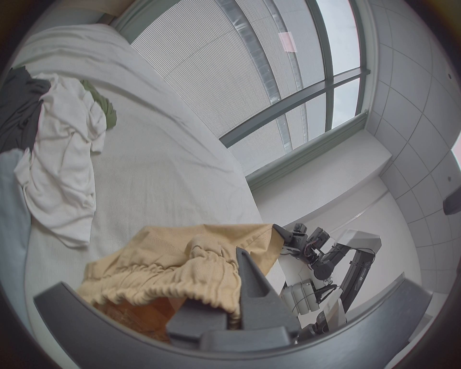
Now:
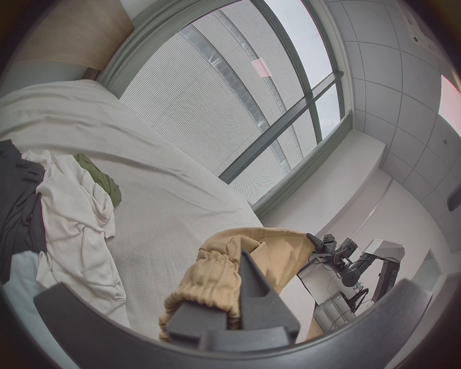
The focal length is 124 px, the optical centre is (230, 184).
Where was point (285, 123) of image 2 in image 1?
[298, 100]
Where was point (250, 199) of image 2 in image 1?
[245, 168]
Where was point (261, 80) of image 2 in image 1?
[284, 54]
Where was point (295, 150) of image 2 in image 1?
[301, 131]
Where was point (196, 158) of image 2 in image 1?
[199, 115]
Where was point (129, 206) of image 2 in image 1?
[122, 131]
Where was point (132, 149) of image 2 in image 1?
[135, 87]
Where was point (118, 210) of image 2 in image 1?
[110, 132]
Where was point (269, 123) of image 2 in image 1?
[282, 97]
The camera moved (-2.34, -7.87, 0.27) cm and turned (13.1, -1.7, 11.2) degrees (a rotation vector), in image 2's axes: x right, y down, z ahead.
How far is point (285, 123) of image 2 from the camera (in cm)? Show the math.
Match in image 1: (298, 100)
Lens distortion: too large to triangulate
Estimated depth ≈ 133.2 cm
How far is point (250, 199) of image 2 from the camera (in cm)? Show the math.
Match in image 1: (245, 168)
Lens distortion: small
Without the rotation = (245, 168) rotated by (-13.1, 1.7, -11.2) degrees = (248, 193)
Parallax in y = 193 - 199 = -6 px, too small to triangulate
Estimated depth ≈ 191.2 cm
